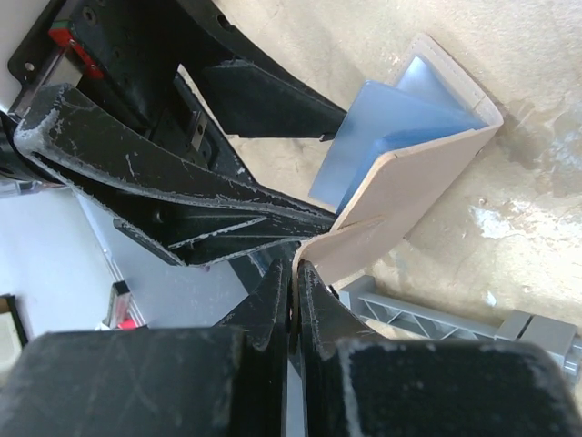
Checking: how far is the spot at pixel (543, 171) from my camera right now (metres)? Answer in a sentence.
The spot at pixel (543, 171) lies at roughly 0.176 meters from the camera.
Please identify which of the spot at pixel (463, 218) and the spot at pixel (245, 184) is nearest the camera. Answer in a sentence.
Of the spot at pixel (463, 218) and the spot at pixel (245, 184), the one in front from the camera's view is the spot at pixel (245, 184).
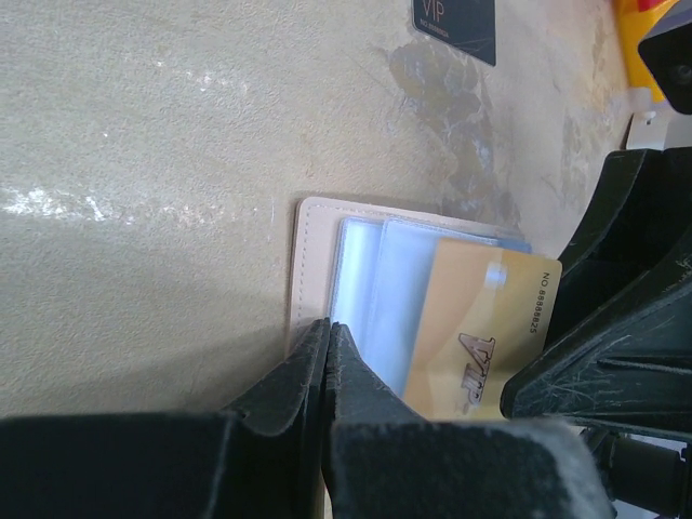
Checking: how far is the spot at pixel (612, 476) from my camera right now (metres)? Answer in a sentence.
The spot at pixel (612, 476) lies at roughly 0.418 meters from the camera.
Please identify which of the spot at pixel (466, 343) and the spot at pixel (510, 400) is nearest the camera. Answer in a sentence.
Of the spot at pixel (466, 343) and the spot at pixel (510, 400), the one in front from the camera's view is the spot at pixel (510, 400).
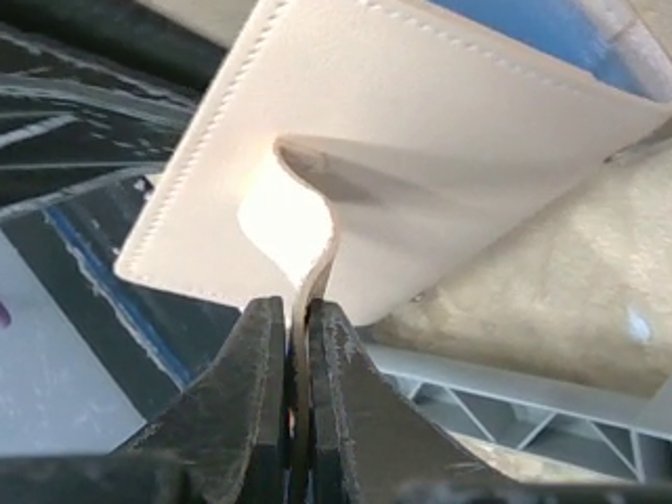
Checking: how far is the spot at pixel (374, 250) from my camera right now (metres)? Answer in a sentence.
The spot at pixel (374, 250) lies at roughly 0.185 meters from the camera.
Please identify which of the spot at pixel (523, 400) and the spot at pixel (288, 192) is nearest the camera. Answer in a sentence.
Of the spot at pixel (523, 400) and the spot at pixel (288, 192), the one in front from the camera's view is the spot at pixel (288, 192).
